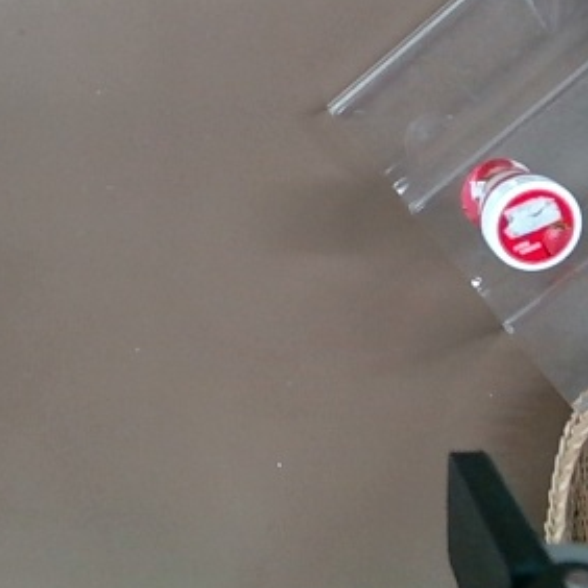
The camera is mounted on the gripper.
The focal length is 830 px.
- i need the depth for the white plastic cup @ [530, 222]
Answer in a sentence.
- The depth of the white plastic cup @ [530, 222] is 42.8 centimeters.
